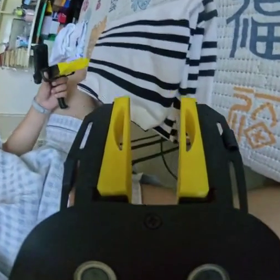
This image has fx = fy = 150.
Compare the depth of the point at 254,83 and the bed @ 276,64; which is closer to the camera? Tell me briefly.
The nearer one is the bed @ 276,64.

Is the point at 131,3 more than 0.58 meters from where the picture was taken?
nope

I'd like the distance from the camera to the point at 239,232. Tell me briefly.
Close to 0.045 meters.

